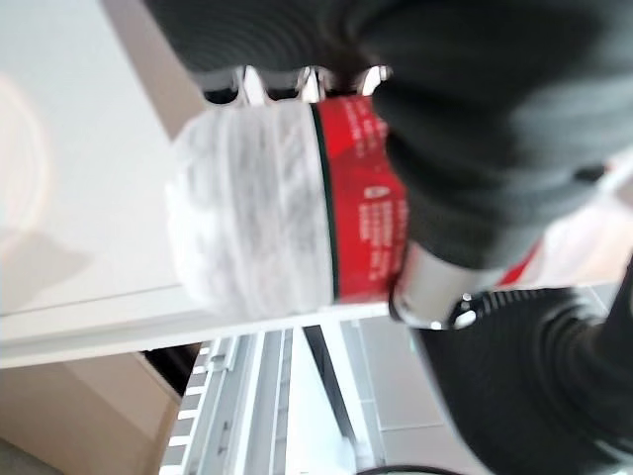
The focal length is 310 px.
range delta the surface at (372, 85) minus the surface at (230, 125):
3.7 centimeters
sensor-to-surface at (111, 177) distance:
25.5 centimeters
distance the surface at (70, 280) to the surface at (372, 85):
35.2 centimeters
lens-to-surface at (210, 305) distance:
9.8 centimeters
camera range to the surface at (355, 283):
9.7 centimeters
closer one (the surface at (533, 324), the surface at (70, 280)):
The surface at (533, 324)
estimated 3D distance, the surface at (210, 305) to the surface at (533, 324):
13.7 centimeters
